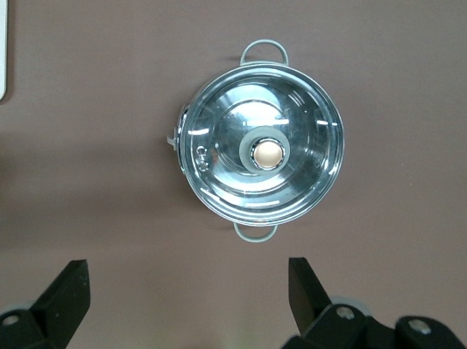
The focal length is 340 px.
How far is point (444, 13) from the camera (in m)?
0.60
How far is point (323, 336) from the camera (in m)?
0.09
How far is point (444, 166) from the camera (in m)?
0.64
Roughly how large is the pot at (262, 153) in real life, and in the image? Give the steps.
Real span ~ 24.5 cm
Edge pixels: (201, 201), (321, 87)
Apparent span = sqrt((321 - 201)**2 + (201 - 87)**2) = 166 px
